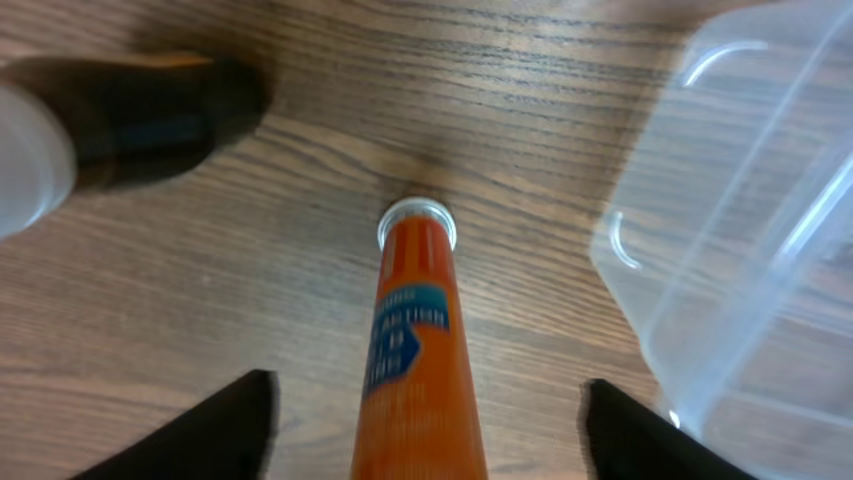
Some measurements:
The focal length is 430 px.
Estimate how much forward motion is left before the fingertips draw even with the container at x=721, y=252. Answer in cm. Roughly is fine. Return JSON.
=> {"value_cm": 10}
Estimate how much forward motion is left before the fingertips draw even with the small dark bottle at x=113, y=122. Answer in cm. Roughly is fine. Return JSON.
=> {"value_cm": 3}
Should the end effector go left or right so it's aligned with the white cap at x=36, y=147? Return JSON.
=> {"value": "left"}
how far should the hand go to the side and up or down to be in front of the small dark bottle at x=113, y=122
Answer in cm. Roughly is fine. Return JSON. Use signs: + is right and up.
=> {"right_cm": -7, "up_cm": 5}
From what the wrist cam shows, up or down to be dead-on the white cap at x=36, y=147? Return JSON.
=> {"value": "up"}
What's the distance from my viewpoint to the white cap at x=36, y=147 (cm)? Roughly is fine. Return JSON.
=> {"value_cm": 8}
sideways move needed to align with the container at x=721, y=252 (cm)? Roughly is fine. Return JSON. Count right as positive.
=> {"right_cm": 14}
